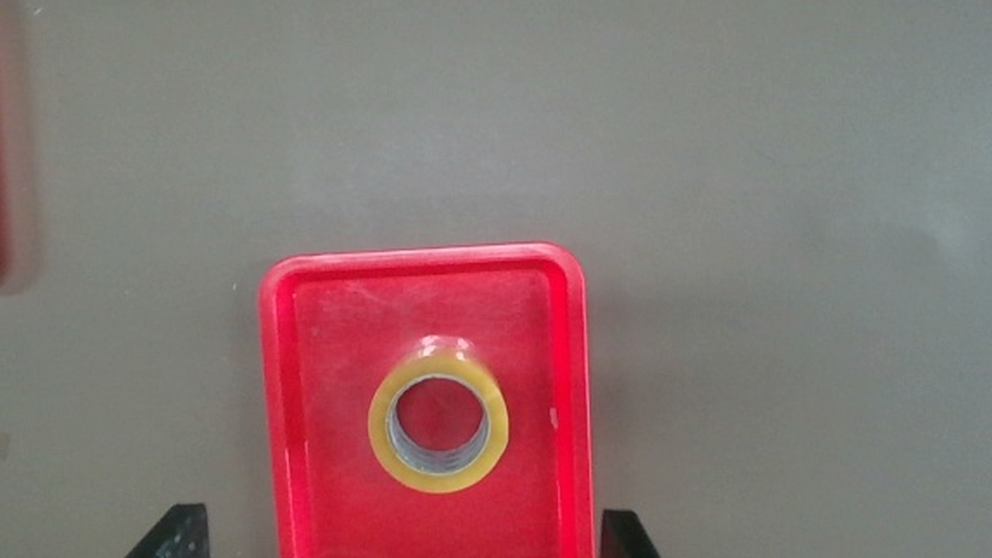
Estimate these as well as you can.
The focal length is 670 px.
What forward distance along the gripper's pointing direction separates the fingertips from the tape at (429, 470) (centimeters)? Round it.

Approx. 37 cm.

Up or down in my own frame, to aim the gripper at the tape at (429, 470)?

Down.

